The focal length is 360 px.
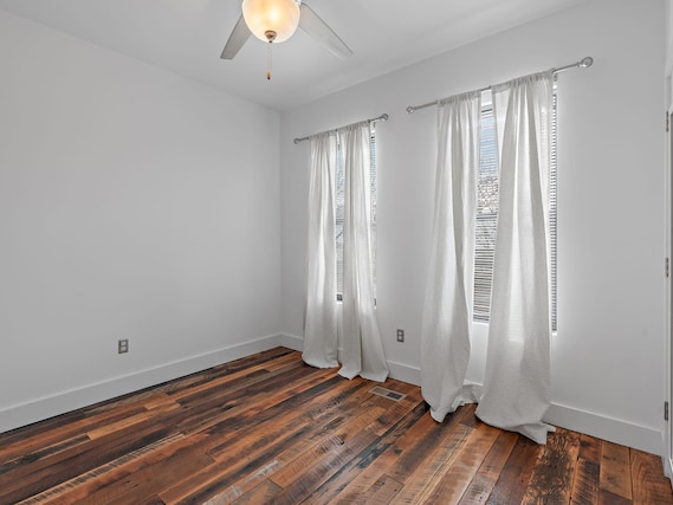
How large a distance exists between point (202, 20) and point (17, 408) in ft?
9.50

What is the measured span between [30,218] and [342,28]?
2533mm

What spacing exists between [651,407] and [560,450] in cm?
57

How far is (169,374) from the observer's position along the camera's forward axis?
3241mm

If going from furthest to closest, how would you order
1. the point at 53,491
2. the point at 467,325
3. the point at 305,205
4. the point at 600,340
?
the point at 305,205 > the point at 467,325 > the point at 600,340 > the point at 53,491

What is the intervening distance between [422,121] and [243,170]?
1.92 m

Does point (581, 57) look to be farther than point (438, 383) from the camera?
No

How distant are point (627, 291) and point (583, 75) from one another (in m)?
1.36

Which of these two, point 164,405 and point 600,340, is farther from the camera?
point 164,405

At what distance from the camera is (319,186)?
366cm

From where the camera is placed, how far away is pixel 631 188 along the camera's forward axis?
2105 millimetres

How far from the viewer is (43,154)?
253 cm

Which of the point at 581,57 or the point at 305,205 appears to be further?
the point at 305,205

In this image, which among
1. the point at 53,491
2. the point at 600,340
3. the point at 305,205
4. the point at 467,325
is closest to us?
the point at 53,491

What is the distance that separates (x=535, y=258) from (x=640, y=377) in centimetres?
89

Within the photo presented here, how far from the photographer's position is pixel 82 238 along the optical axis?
2.72m

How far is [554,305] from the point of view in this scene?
2.38m

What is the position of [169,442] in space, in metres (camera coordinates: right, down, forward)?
(-1.04, 1.19, 2.25)

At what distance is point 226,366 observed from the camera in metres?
3.59

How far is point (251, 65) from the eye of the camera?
122 inches

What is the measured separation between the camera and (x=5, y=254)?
239 cm

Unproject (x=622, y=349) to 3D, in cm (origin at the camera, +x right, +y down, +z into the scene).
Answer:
(172, 58, 215)

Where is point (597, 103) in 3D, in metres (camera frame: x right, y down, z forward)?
(1.61, -0.92, 2.19)
